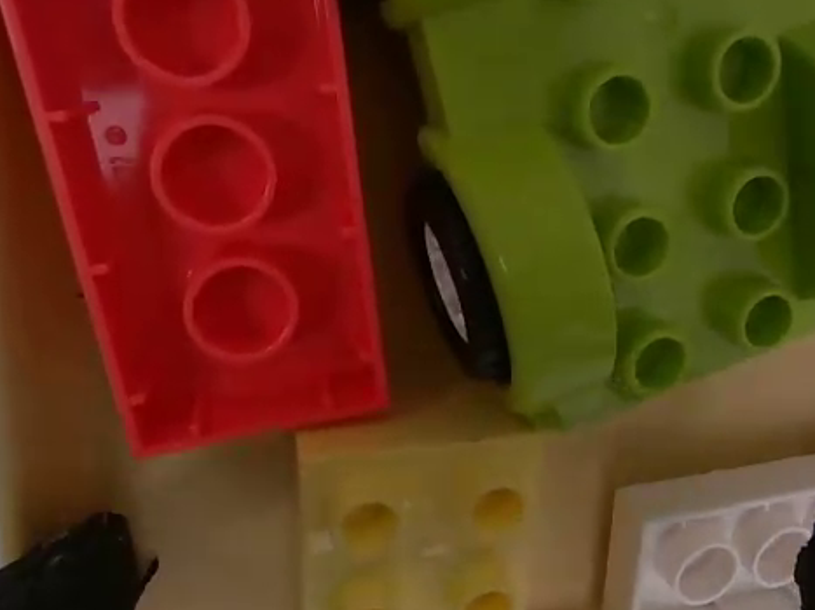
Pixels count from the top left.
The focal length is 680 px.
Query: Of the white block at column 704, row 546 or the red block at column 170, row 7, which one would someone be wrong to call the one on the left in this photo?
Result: the white block
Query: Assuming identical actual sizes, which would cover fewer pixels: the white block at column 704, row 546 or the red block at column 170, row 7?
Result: the white block
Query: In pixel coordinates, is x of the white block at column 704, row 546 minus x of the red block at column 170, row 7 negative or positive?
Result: positive
